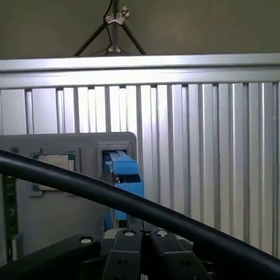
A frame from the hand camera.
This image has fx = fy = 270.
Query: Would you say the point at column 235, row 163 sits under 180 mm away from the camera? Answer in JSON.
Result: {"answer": false}
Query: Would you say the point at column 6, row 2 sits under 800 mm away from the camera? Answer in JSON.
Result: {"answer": false}
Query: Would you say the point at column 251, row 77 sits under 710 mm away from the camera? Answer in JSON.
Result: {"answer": true}
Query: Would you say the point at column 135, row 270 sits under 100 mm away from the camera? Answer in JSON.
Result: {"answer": true}
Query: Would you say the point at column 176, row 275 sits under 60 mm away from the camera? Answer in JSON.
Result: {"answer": false}
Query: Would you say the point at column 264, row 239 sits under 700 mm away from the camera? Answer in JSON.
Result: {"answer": true}
